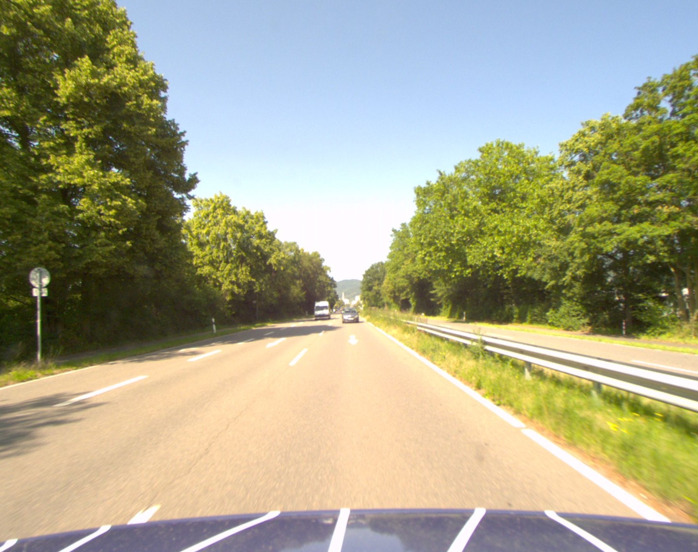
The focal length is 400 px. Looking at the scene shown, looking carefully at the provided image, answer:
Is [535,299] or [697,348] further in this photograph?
[535,299]

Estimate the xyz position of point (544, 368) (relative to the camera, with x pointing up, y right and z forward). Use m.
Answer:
(-1.47, 3.10, 6.25)

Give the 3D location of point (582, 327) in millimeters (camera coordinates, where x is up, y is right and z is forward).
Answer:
(-3734, 16646, 28418)

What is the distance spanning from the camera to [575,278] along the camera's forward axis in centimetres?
2839

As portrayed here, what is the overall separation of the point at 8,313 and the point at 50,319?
268cm

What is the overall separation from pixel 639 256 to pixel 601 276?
10.7 feet

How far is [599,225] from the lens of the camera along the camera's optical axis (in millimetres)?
24262

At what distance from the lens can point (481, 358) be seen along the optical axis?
359 inches

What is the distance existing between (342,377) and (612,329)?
25535 mm

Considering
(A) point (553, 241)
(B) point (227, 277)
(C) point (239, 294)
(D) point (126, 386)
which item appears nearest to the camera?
(D) point (126, 386)

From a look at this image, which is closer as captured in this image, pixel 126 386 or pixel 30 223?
pixel 126 386

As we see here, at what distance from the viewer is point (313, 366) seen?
1119cm

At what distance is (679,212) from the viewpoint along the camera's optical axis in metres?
17.5

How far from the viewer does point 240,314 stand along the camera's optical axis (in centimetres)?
4659

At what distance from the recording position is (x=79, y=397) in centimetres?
842

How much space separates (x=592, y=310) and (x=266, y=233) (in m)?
31.6

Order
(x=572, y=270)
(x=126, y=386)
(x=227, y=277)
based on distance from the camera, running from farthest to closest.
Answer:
(x=227, y=277) → (x=572, y=270) → (x=126, y=386)

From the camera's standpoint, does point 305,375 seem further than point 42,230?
No

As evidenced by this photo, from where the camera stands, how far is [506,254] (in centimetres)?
3949

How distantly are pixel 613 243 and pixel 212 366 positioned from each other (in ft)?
64.4

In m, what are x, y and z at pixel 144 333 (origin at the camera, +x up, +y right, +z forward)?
(-3.69, -12.99, 25.09)

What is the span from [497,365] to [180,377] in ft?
26.3

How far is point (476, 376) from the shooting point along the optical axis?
25.4ft
